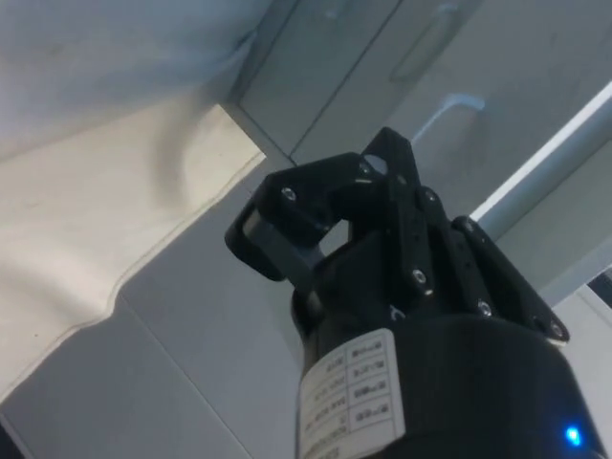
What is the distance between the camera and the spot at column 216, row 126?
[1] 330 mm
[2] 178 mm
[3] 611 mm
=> 3
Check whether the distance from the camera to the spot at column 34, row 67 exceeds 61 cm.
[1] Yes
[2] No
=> 2
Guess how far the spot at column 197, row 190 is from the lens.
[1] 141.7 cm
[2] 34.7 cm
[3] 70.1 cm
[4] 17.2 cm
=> 3
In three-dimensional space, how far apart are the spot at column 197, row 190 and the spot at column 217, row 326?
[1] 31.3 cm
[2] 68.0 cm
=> 2
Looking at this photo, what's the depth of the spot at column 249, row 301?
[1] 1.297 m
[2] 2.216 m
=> 1
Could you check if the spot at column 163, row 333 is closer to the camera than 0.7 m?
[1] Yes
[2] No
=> 2
